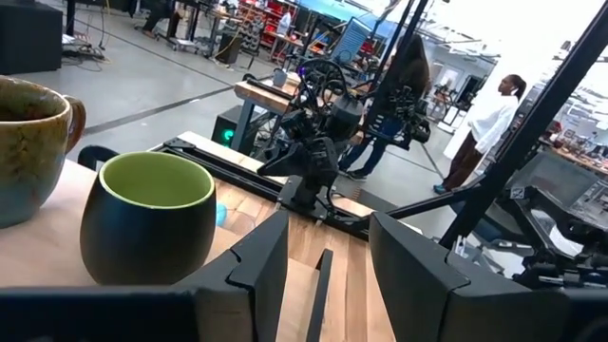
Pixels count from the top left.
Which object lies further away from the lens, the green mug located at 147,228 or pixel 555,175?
pixel 555,175
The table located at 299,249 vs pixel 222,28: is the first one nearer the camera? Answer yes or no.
yes
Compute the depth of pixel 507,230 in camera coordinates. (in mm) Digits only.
2120
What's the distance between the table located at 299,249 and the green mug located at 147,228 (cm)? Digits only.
44.4
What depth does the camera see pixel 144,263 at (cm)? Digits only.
22.9
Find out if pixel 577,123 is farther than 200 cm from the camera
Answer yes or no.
yes
